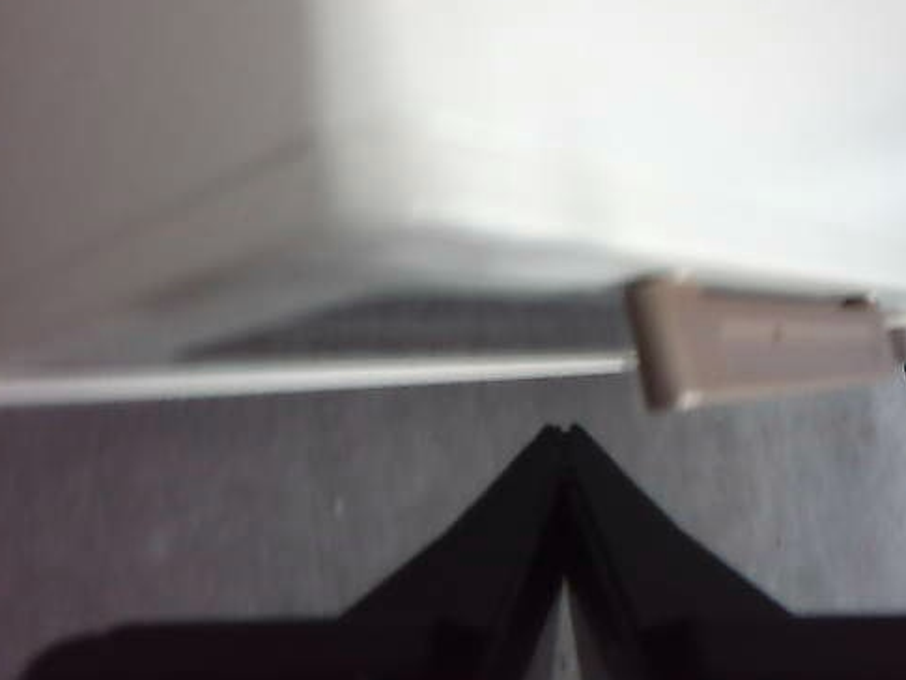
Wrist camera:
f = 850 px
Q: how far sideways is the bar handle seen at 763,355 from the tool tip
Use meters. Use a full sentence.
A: In the left-right direction, the bar handle seen at 763,355 is displaced from the claw by 0.045 m to the right.
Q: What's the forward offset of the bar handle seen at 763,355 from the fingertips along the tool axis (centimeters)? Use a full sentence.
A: The forward distance from the fingertips along the gripper's pointing direction to the bar handle seen at 763,355 is 7.0 cm.
